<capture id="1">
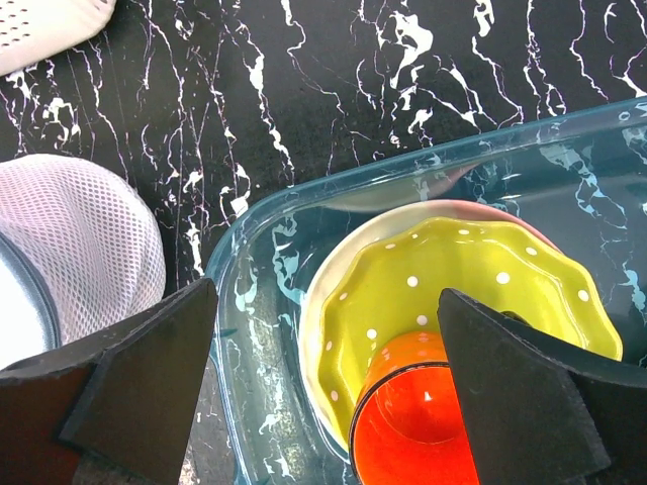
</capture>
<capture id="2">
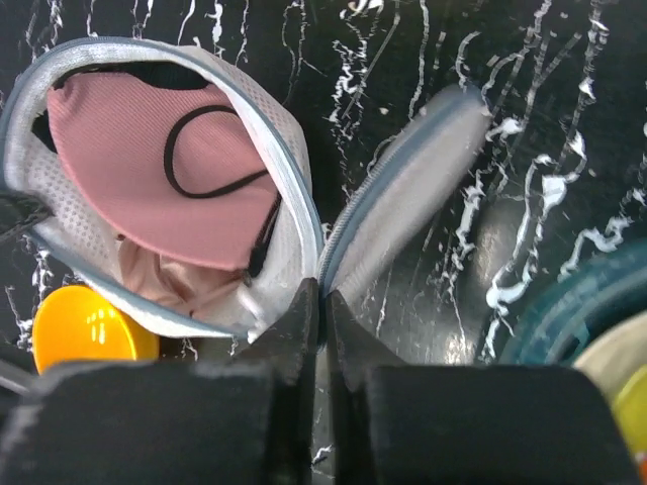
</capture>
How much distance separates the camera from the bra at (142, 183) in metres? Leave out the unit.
0.225
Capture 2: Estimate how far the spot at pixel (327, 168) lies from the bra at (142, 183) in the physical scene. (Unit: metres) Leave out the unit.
0.128
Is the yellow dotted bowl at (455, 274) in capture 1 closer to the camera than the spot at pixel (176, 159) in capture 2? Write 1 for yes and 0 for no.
0
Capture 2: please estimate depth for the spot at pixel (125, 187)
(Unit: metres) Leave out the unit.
0.219
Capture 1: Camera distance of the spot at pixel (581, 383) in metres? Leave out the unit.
0.066
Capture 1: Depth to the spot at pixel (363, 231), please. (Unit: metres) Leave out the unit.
0.284
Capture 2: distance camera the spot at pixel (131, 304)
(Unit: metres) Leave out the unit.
0.212
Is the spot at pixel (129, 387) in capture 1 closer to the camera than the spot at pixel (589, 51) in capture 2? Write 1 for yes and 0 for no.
1
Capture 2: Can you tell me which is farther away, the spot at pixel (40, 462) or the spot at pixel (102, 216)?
spot at pixel (102, 216)
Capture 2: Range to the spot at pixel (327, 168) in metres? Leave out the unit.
0.295
